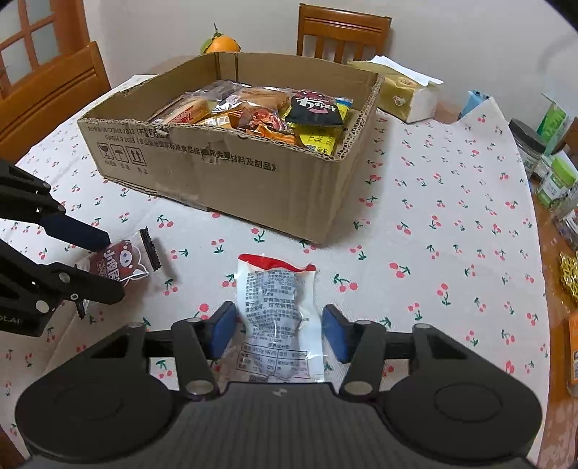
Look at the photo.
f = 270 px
- Estimate the camera's range to point [416, 139].
- About 30.6cm from the camera.
- Estimate how far point [303, 319] lies from point [447, 305] in the physical scene.
- It comes to 11.1cm.
- Taking 10cm as the threshold, is point [447, 305] beyond it from the camera? Yes or no?
- Yes
- What is the depth value of point [72, 219]?
- Point [72, 219] sits about 14.4cm away.
- Which one is closer to the lens, point [231, 34] or point [197, 136], in this image?
- Point [197, 136] is nearer.
- what depth is point [337, 228] at
- Close to 20.8cm.
